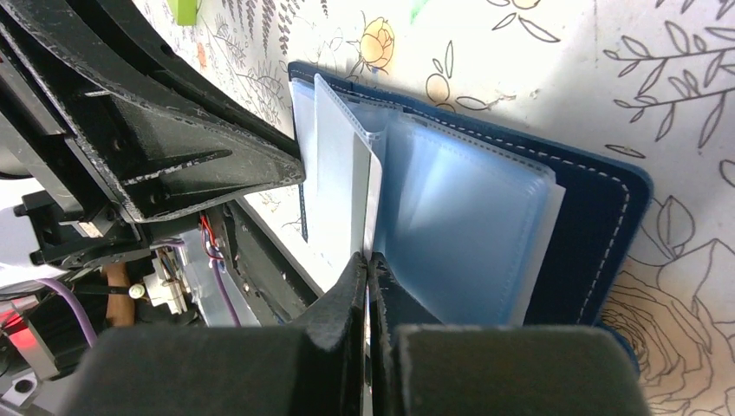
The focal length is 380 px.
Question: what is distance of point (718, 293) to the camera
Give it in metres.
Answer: Its depth is about 0.074 m.

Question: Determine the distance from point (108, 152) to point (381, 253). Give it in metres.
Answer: 0.125 m

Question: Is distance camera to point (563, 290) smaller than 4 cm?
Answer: No

